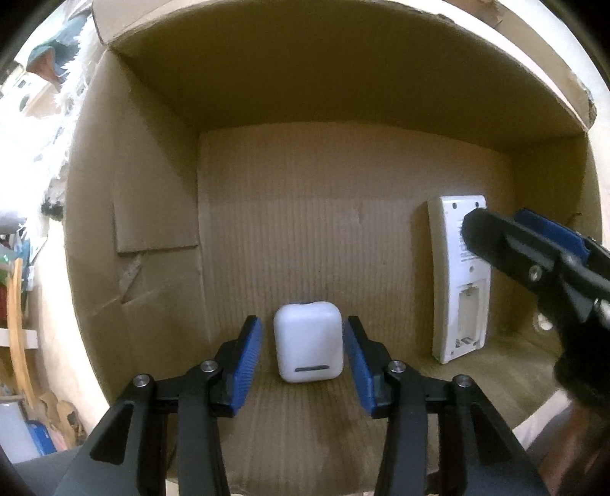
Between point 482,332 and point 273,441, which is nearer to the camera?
point 273,441

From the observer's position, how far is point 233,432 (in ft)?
0.330

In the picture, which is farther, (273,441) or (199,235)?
(199,235)

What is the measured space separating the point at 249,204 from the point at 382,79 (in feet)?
0.319

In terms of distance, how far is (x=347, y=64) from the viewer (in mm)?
69

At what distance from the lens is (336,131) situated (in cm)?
12.4

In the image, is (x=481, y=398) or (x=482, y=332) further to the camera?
(x=482, y=332)

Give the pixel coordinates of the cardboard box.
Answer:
(152, 198)

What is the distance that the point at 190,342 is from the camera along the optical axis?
0.395 ft

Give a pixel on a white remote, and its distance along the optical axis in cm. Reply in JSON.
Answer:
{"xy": [459, 279], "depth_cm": 11.7}

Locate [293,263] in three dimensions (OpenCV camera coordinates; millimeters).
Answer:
(-5, 2, 133)

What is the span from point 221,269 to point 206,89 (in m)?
0.099

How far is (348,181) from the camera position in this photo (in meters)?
0.128

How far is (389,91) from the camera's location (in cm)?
8.7

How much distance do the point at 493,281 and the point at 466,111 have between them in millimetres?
124

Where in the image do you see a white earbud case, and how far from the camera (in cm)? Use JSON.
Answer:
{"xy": [307, 352], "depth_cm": 12.5}

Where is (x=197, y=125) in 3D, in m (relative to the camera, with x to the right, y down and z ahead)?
(-0.062, -0.079, 0.112)

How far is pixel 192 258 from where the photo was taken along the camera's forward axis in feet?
0.415

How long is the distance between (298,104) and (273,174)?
0.043 meters

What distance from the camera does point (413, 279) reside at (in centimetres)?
13.4
